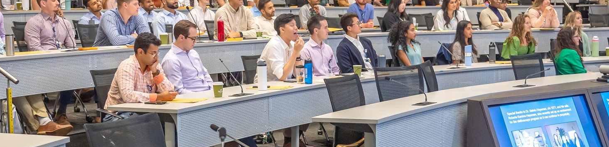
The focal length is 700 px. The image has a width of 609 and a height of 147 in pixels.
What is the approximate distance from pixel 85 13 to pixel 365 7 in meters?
3.79

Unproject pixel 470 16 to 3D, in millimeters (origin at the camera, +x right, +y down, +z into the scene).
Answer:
(2671, -922, 11238)

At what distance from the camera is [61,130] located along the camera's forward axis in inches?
212

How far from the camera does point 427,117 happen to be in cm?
397

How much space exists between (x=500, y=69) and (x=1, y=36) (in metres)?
4.55

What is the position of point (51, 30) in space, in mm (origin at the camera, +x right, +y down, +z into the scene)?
(-2194, -371, 6030)

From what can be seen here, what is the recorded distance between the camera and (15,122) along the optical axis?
17.1 ft

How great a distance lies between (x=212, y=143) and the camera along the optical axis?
4350mm

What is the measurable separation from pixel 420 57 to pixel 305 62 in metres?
1.86

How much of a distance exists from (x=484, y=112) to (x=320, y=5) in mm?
6447

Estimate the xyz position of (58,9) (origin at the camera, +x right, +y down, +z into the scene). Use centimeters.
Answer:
(-224, -58, 631)

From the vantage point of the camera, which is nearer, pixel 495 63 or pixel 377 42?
pixel 495 63

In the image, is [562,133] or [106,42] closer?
[562,133]

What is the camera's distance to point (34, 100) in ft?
17.8

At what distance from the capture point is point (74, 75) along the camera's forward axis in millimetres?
5583

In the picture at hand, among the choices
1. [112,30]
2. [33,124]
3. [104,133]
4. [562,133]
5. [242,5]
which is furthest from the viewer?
[242,5]

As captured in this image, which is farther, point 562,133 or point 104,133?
point 562,133

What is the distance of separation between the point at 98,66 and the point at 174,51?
1090mm

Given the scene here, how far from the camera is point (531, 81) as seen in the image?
5.19 metres

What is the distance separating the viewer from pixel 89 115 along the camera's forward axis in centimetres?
649

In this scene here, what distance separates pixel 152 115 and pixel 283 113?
1.74 metres

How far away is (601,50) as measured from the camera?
31.7 ft

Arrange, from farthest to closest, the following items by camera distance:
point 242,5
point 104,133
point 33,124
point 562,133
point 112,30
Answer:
point 242,5 > point 112,30 > point 33,124 > point 562,133 > point 104,133
